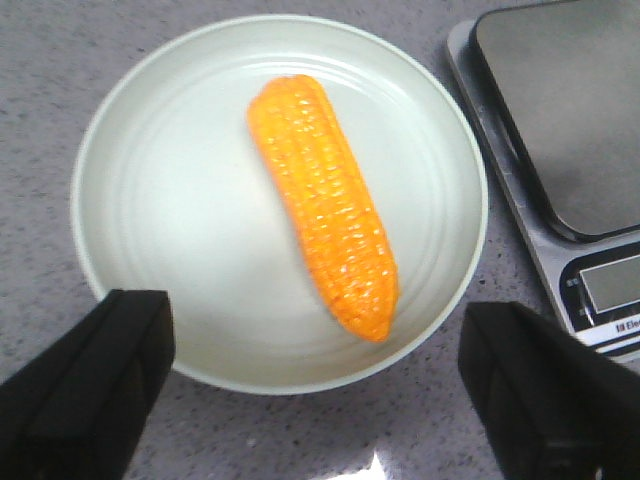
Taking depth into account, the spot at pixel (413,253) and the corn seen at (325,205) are six centimetres apart.
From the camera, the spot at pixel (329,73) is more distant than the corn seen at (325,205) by six centimetres.
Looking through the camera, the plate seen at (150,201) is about twenty-five centimetres away.
